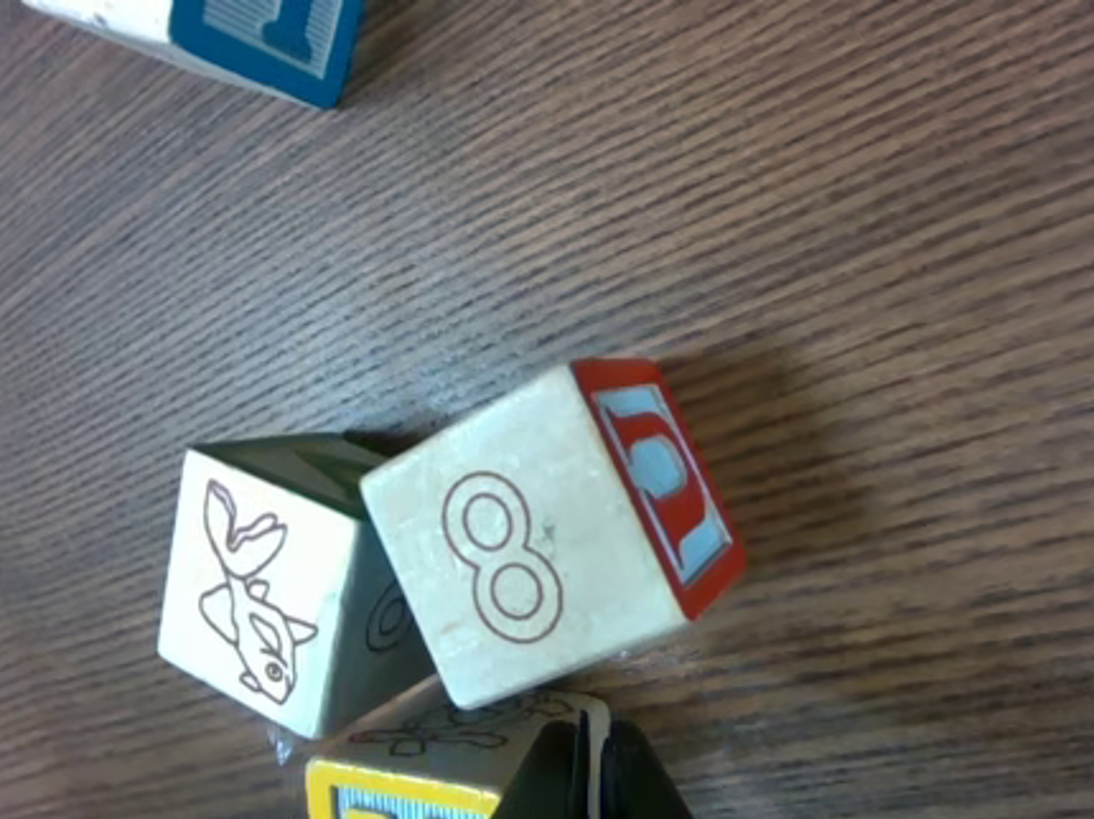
Q1. If the white block at (558,535) is dragged toward the animal drawing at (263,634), which side of the white block at (558,535) trails, right or left?
A: right B: left
A1. A

Q2. If the white block at (558,535) is nudged a bit to the right in the camera view, does the horizontal gap between it and the animal drawing shrink?
A: yes B: no
A2. B

